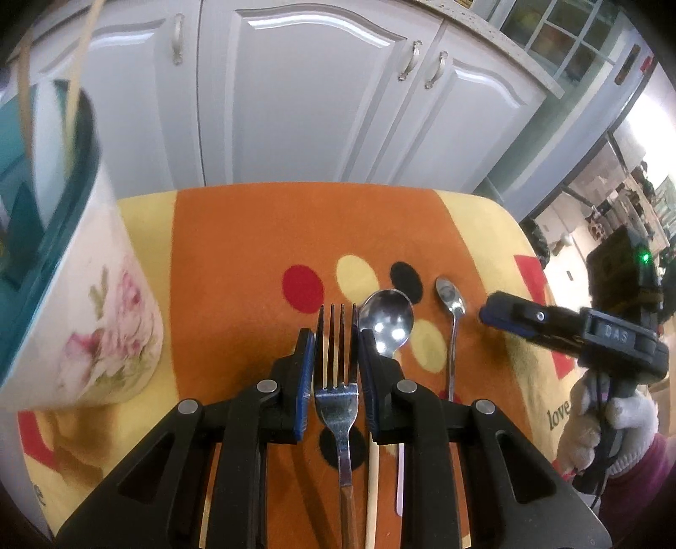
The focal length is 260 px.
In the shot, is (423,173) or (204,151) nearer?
(204,151)

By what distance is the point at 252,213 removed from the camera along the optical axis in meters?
0.193

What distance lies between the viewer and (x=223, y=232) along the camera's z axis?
178 mm

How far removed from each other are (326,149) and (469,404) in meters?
0.601

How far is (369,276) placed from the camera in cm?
19.2

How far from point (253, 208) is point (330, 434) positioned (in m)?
0.171

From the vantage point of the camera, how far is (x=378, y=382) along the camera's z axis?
82 mm

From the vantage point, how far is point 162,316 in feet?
0.455

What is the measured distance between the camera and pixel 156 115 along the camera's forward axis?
0.366m

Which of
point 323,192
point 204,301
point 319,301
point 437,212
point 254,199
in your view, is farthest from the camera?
point 437,212

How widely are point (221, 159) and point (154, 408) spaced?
22.65 inches

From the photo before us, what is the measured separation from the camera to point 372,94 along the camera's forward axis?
0.459m

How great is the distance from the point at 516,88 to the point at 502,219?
51.9cm

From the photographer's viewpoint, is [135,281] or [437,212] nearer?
[135,281]

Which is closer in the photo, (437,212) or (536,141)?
(437,212)

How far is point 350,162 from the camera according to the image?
2.090 ft

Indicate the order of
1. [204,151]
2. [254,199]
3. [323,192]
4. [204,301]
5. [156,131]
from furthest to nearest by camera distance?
[204,151] > [156,131] > [323,192] > [254,199] > [204,301]

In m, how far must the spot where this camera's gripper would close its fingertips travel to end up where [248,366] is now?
0.055

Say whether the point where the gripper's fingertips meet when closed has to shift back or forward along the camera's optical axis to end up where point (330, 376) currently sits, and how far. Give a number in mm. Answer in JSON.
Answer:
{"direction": "back", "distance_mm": 18}

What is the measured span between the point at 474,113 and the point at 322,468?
30.48 inches

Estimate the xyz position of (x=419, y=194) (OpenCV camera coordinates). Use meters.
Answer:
(0.091, -0.087, 0.258)

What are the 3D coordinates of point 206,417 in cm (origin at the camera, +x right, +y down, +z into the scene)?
(-4.1, 4.5, 6.7)

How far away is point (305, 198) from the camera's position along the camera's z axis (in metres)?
0.213

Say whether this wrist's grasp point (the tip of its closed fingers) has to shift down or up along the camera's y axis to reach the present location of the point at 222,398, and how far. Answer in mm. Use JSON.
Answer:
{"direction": "down", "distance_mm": 35}

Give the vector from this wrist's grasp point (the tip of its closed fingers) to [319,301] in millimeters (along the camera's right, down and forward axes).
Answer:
(-10, -18, 43)

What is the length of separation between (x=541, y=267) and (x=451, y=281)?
191 mm

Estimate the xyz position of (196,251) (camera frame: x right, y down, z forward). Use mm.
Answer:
(-98, -18, 166)
